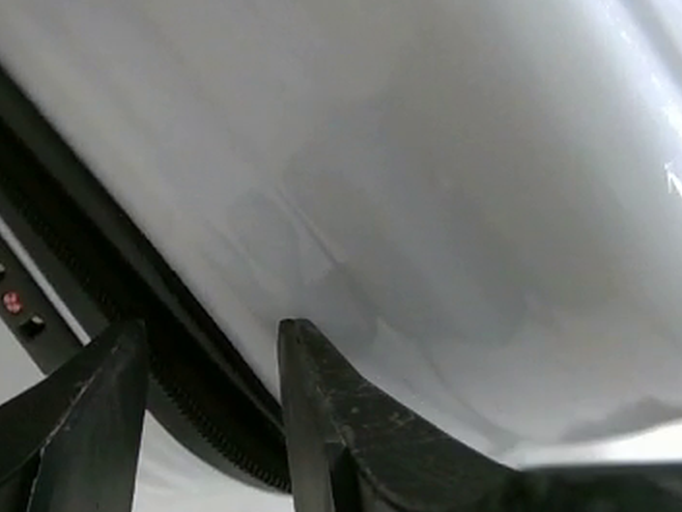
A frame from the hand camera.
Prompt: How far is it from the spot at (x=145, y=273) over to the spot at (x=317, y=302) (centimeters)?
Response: 4 cm

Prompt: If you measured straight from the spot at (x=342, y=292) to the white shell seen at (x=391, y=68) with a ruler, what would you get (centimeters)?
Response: 4 cm

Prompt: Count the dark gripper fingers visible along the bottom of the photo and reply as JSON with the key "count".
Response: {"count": 2}

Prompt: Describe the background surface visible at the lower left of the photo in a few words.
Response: A plain, whitish surface

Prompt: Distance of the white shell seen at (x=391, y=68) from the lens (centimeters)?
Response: 12 cm

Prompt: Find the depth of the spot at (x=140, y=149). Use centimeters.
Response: 14 cm

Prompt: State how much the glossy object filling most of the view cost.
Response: The photo doesn't show what the glossy object cost, so I can't tell.

